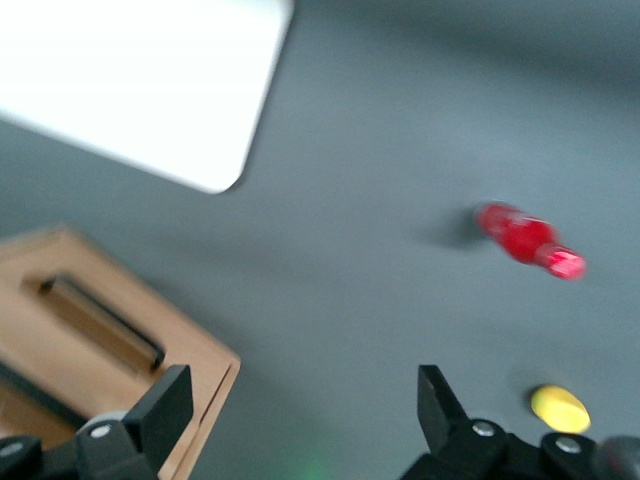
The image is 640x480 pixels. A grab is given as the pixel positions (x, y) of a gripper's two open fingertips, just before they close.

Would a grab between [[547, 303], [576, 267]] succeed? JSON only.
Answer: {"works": false, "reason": "slips"}

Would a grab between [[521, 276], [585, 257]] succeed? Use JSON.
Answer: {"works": true}

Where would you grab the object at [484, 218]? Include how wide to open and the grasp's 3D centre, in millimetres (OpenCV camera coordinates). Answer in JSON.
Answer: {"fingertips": [[530, 273], [562, 232]], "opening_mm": 48, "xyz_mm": [213, 12, 369]}

